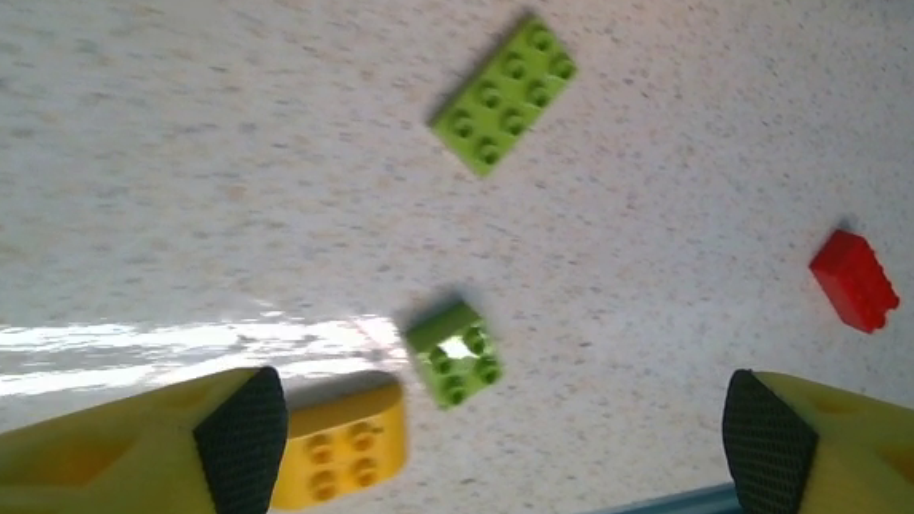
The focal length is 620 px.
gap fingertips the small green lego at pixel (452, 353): 0.166 m
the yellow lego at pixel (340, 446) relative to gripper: left 0.063 m, then down 0.130 m, then forward 0.096 m
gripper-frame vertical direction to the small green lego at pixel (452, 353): down
